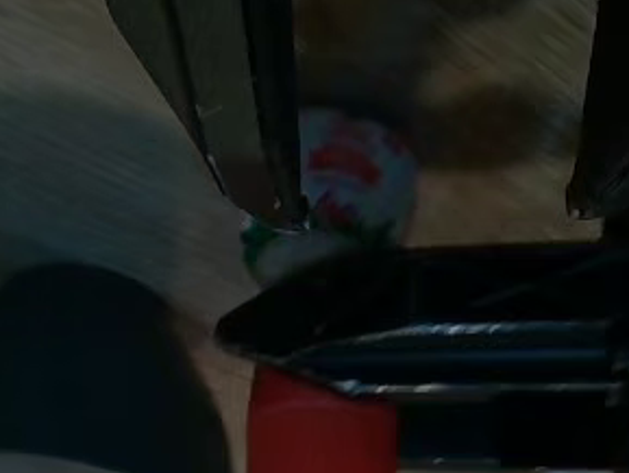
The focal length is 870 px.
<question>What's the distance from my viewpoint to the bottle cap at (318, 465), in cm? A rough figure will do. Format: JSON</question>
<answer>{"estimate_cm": 15}</answer>
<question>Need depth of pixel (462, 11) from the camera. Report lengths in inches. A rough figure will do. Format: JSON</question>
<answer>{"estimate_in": 7}</answer>
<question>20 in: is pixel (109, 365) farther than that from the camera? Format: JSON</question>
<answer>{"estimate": false}</answer>
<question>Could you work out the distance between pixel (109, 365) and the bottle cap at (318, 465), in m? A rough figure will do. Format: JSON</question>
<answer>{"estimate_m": 0.08}</answer>
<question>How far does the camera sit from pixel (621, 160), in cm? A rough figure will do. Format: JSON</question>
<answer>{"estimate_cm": 10}</answer>
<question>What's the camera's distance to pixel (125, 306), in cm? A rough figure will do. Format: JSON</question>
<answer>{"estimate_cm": 23}</answer>
